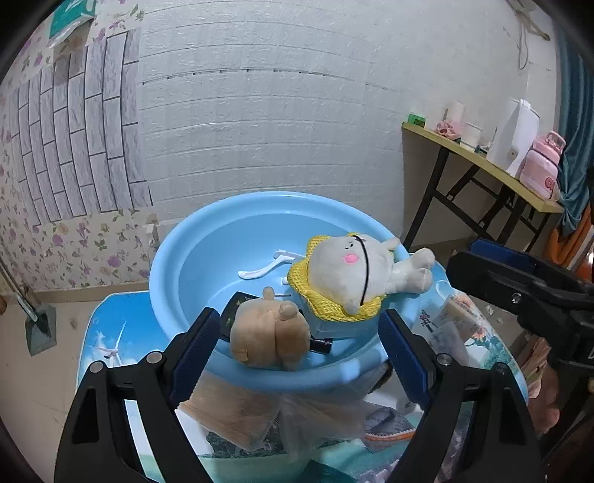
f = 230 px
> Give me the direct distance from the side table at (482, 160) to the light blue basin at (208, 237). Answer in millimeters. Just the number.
677
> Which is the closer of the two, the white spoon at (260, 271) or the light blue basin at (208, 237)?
light blue basin
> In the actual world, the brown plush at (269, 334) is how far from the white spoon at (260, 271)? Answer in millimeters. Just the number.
187
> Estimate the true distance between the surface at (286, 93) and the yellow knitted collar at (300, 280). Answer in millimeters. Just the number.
592
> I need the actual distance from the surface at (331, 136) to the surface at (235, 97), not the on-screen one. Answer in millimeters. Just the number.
331
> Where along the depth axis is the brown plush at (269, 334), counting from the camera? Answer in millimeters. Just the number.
119
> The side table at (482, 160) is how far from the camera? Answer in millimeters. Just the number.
436
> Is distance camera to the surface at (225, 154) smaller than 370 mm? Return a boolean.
false
